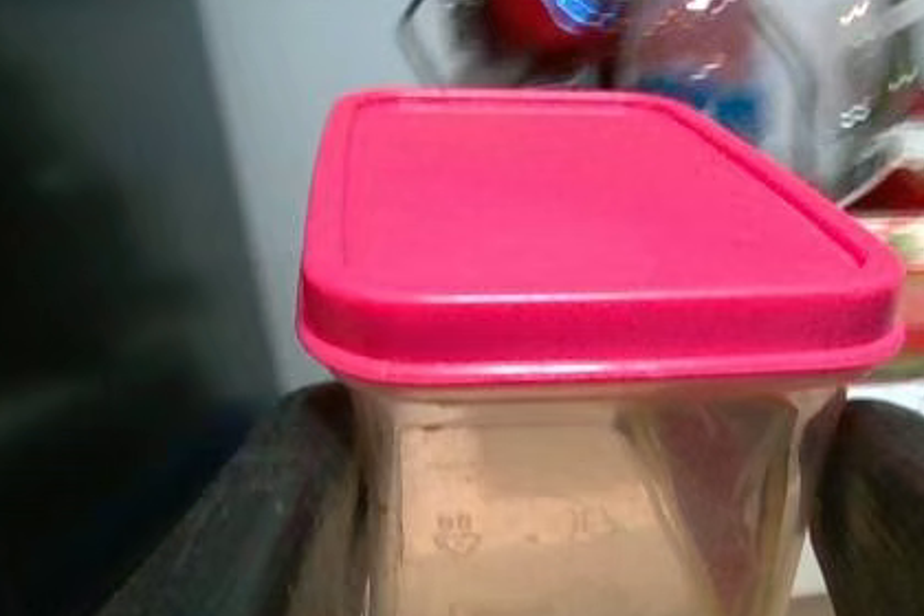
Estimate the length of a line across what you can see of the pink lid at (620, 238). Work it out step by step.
Physical size ≈ 6.1 cm
Opposite edges: (306, 238), (874, 238)
Size in the image = 874 − 306 = 568 px
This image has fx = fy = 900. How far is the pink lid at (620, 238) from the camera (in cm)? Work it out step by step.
Depth = focal length × physical size / size in the image = 900 × 6.1 / 568 = 9.7 cm
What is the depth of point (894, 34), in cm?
70.7
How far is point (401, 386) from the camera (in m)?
0.082
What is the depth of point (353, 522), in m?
0.090
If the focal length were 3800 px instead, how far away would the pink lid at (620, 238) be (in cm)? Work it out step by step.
Depth = focal length × physical size / size in the image = 3800 × 6.1 / 568 = 40.8 cm
